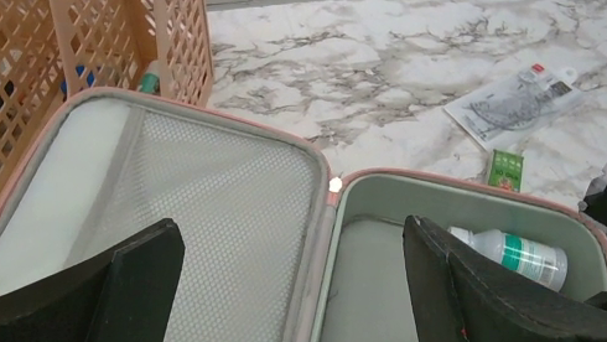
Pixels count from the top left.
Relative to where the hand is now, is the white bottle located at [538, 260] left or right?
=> The lateral correction needed for the white bottle located at [538, 260] is to the right.
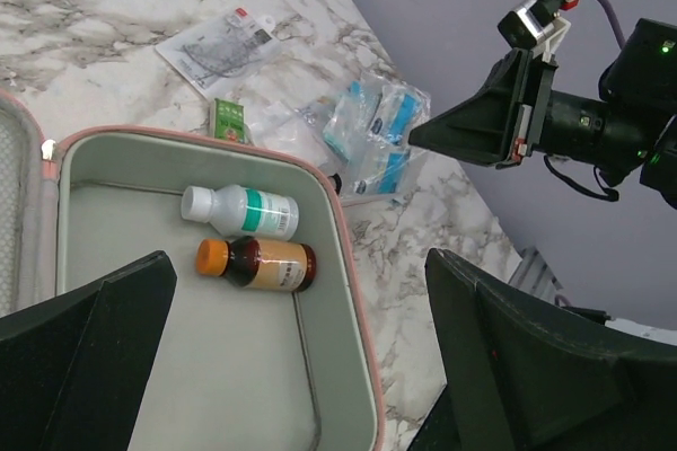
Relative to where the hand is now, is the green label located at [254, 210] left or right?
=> The lateral correction needed for the green label located at [254, 210] is to the left.
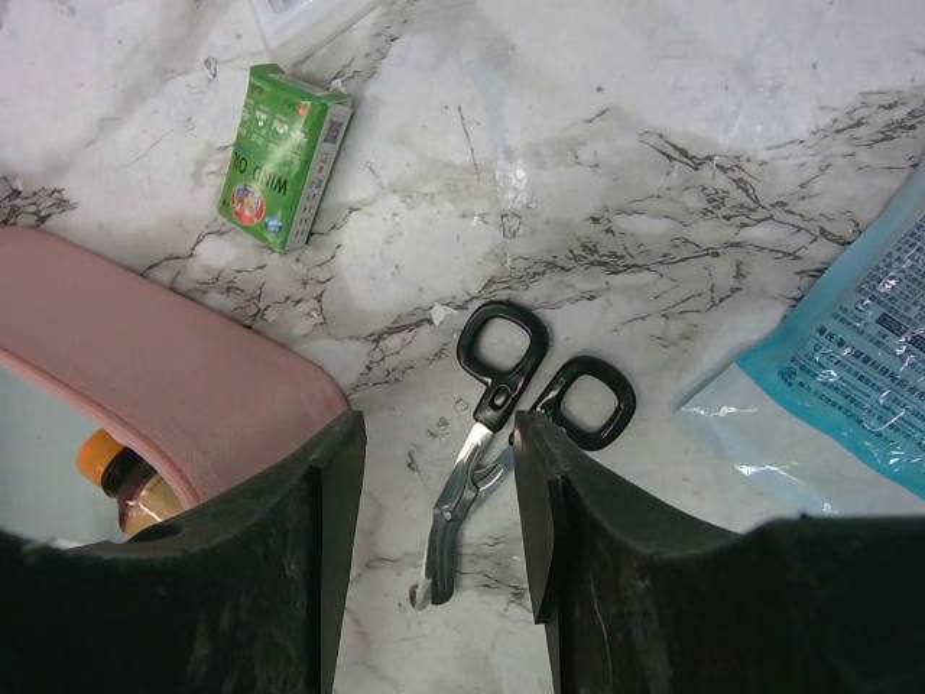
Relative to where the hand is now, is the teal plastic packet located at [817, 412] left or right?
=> The lateral correction needed for the teal plastic packet located at [817, 412] is to the right.
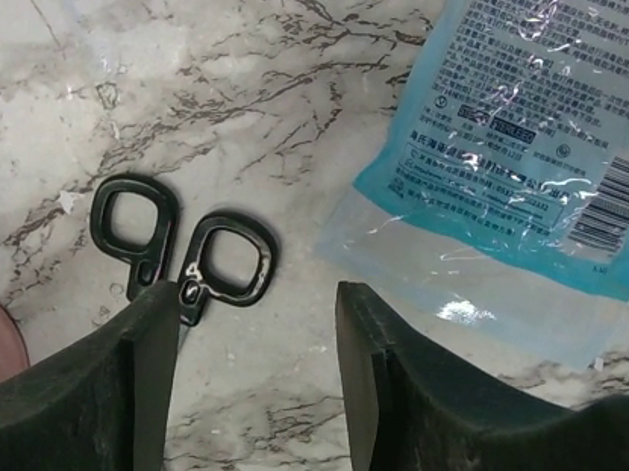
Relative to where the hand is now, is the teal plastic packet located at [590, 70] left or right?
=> The lateral correction needed for the teal plastic packet located at [590, 70] is to the right.
